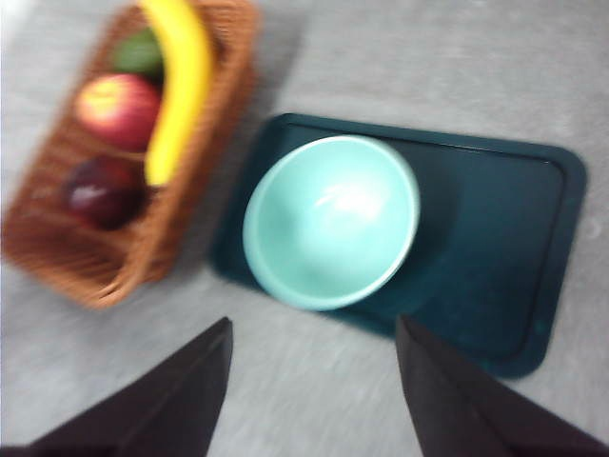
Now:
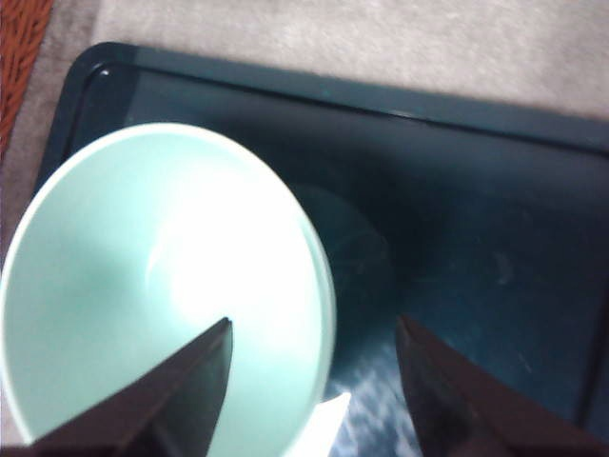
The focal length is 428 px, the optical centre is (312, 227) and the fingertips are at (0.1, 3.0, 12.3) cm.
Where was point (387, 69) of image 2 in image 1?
[438, 125]
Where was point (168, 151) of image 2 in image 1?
[335, 151]
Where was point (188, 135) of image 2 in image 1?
[348, 140]
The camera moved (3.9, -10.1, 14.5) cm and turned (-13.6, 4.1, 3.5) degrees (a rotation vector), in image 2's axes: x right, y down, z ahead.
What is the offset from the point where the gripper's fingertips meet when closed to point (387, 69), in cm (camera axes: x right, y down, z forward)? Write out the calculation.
Same point in image 1: (438, 125)
Lens distortion: small
With the camera's turn undone = (438, 125) rotated by (13.6, -4.1, -3.5) degrees = (405, 5)
Shift in y = 5 − 69 = -64 px
Pixels from centre = 5 − 227 = -222 px
Depth = (focal length × move down − pixels from centre × move ahead) ÷ shift = (428 × (-10.1) − (-222) × 14.5) ÷ (-64) = (-4322.8 − (-3219)) ÷ (-64) = -1103.8 ÷ (-64) = 17.2 cm
Right of the camera = (x − centre x) × depth ÷ focal length = (387 − 312) × 17.2 ÷ 428 = 3.0 cm
Down from the camera = (y − centre y) × depth ÷ focal length = (69 − 227) × 17.2 ÷ 428 = -6.3 cm
From the fingertips = (right, down, depth) − fingertips = (3.0, -6.3, 17.2) − (0.1, 3.0, 12.3) = (2.9, -9.3, 4.9) cm
If I closed now, would that point be between the fingertips? no
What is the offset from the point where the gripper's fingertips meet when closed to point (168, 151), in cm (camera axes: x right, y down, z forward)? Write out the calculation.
Same point in image 1: (335, 151)
Lens distortion: small
With the camera's turn undone = (335, 151) rotated by (13.6, -4.1, -3.5) degrees = (296, 39)
Shift in x = 296 − 168 = 128 px
Pixels from centre = 296 − 312 = -16 px
Depth = (focal length × move right − pixels from centre × move ahead) ÷ shift = (428 × 3.9 − (-16) × 14.5) ÷ 128 = (1669.2 − (-232)) ÷ 128 = 1901.2 ÷ 128 = 14.9 cm
Right of the camera = (x − centre x) × depth ÷ focal length = (168 − 312) × 14.9 ÷ 428 = -5.0 cm
Down from the camera = (y − centre y) × depth ÷ focal length = (151 − 227) × 14.9 ÷ 428 = -2.6 cm
From the fingertips = (right, down, depth) − fingertips = (-5.0, -2.6, 14.9) − (0.1, 3.0, 12.3) = (-5.1, -5.6, 2.6) cm
If I closed now, would that point be between the fingertips? no
